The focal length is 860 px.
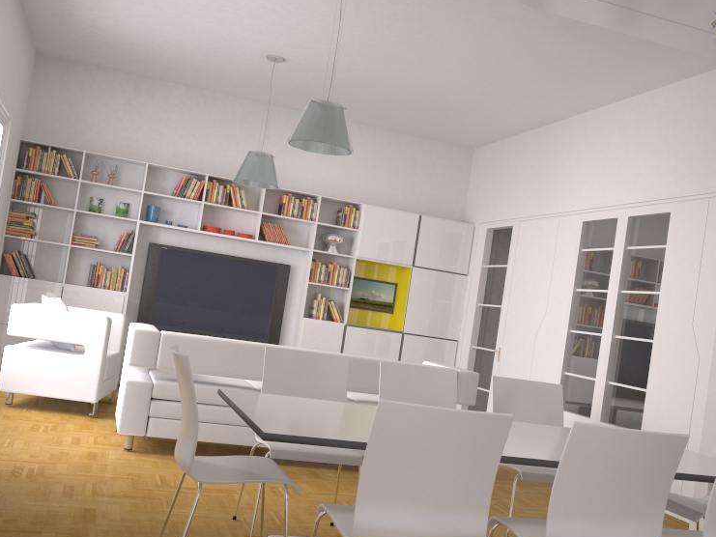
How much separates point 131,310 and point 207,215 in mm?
1389

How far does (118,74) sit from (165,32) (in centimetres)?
205

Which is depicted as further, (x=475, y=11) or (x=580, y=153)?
(x=580, y=153)

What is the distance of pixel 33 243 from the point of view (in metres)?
9.57

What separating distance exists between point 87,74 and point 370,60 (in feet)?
12.1

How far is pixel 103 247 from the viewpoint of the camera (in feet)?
32.1

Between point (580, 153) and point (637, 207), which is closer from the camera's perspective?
point (637, 207)

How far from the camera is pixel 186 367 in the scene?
10.9 feet

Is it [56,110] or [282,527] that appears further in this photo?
[56,110]

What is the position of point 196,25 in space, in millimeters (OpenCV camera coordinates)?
(-1439, -2169, 7746)

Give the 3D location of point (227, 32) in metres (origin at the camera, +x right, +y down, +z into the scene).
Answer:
(-1.17, -2.13, 7.80)

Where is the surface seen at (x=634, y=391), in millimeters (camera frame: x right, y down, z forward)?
(2336, 1041, 7155)

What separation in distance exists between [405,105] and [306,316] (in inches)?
111

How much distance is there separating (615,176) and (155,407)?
4620 mm

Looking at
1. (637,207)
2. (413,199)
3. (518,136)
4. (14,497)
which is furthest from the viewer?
(413,199)

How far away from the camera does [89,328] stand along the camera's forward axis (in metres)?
7.08

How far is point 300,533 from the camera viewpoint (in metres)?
4.44

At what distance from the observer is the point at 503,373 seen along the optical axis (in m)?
9.38

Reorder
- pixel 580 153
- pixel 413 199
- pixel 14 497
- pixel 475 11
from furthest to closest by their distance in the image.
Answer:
pixel 413 199 → pixel 580 153 → pixel 475 11 → pixel 14 497

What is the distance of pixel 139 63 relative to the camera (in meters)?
9.41

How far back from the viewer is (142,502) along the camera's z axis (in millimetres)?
4619

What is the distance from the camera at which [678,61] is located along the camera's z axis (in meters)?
6.70

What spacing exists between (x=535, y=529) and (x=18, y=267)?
7.57 meters
